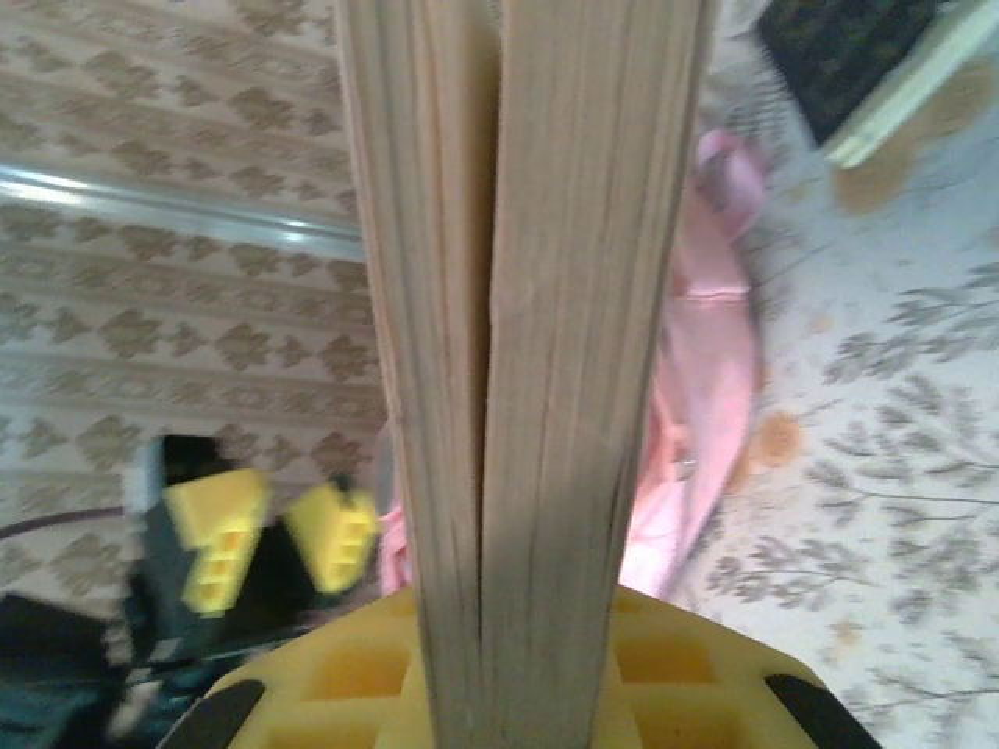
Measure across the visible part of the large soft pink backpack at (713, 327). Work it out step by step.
Actual span ≈ 27.9 cm
Edges: (672, 581), (743, 145)
Apparent span = √((743 - 672)² + (581 - 145)²) = 442 px
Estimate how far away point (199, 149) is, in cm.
73.6
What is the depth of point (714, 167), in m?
0.400
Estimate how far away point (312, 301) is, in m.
0.878
